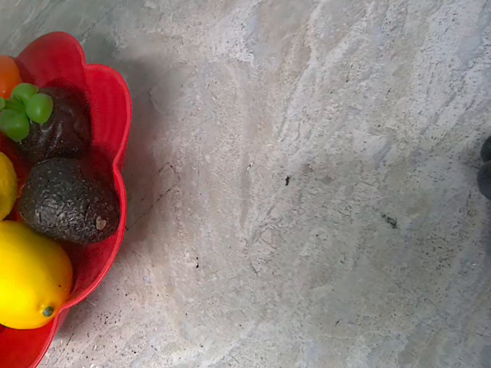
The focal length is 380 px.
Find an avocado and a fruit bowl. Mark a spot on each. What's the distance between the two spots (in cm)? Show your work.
Avocado: at (69, 207), depth ≈ 24.2 cm
Fruit bowl: at (54, 65), depth ≈ 31.8 cm
Offset across the image ≈ 11.1 cm
Depth offset = 31.8 − 24.2 = 7.6 cm
Distance = √(offset across the image² + depth offset²) = √(11.1² + 7.6²) = 13.5 cm
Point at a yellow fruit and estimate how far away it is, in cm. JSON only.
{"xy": [20, 266], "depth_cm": 23.9}
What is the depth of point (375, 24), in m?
0.24
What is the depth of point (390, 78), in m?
0.22
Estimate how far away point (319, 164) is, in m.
0.23
